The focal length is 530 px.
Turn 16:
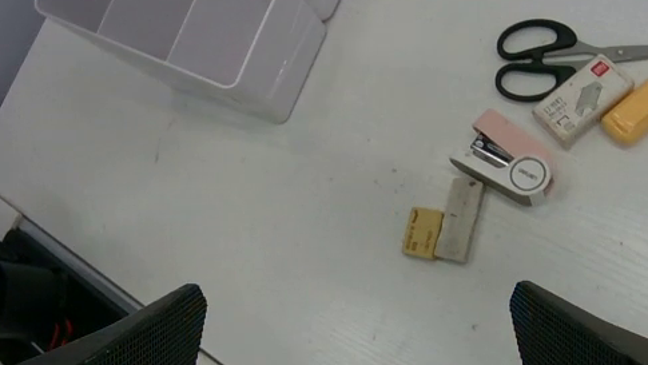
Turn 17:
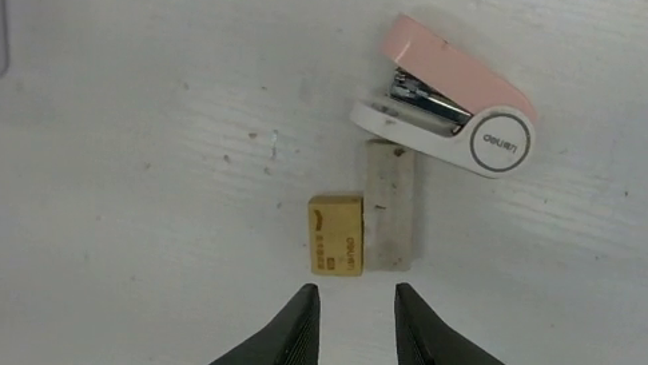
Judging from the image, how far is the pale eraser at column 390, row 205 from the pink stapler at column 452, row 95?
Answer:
About 2.0 inches
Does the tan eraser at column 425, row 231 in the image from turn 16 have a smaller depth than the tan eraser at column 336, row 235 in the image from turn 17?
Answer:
Nope
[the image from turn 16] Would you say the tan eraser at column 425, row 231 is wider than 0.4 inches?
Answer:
Yep
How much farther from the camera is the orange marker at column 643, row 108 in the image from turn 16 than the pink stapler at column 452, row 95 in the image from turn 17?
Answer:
4.7 inches
